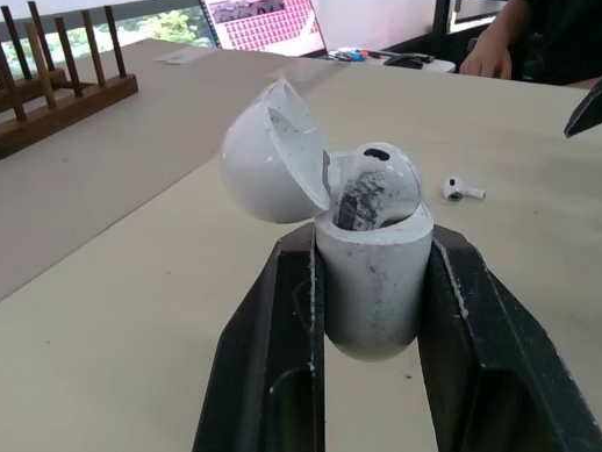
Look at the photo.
The case at x=373, y=279 lies at roughly 7.4 centimetres from the camera.
From the viewpoint of this photo, the spot at x=110, y=250 is 27.0 centimetres away.
Looking at the spot at x=527, y=30 and the spot at x=511, y=305, the camera sits closer to the spot at x=511, y=305.
